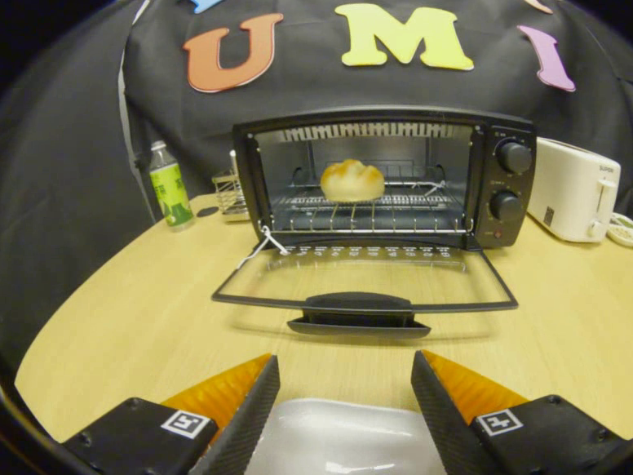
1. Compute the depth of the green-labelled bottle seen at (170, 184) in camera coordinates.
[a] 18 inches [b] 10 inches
a
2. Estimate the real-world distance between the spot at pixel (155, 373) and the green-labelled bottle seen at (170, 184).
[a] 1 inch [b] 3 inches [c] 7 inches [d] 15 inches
d
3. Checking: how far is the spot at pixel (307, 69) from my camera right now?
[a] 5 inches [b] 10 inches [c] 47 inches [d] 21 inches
d
